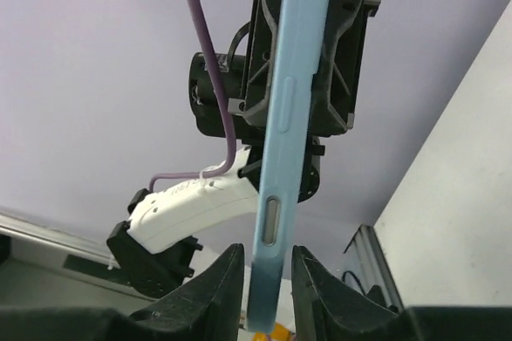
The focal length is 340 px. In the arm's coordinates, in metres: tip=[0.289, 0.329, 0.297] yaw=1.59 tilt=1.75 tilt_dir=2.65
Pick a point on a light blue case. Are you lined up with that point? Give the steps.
Light blue case: pixel (303, 19)
Spot straight below the gripper: right of the image
Offset right in the image ≈ 0.086 m, ignoring height (the point only appears left of the landing spot because of the viewpoint)
Offset up in the image ≈ -0.016 m
Image right, in the arm's axes = (cos(yaw), sin(yaw)) = (cos(1.59), sin(1.59)) = (-0.019, 1.000)
Image up, in the arm's axes = (-sin(yaw), cos(yaw)) = (-1.000, -0.019)
Move = offset right · image right + offset up · image up = 0.086 · (-0.019, 1.000) + (-0.016) · (-1.000, -0.019) = (0.014, 0.086) m
Goal = tip + move = (0.289, 0.329) + (0.014, 0.086) = (0.303, 0.415) m
Distance to move = √(0.014² + 0.086²) = 0.087 m
Lined up (within 0.02 m)? 0.087 ≥ 0.02, so no
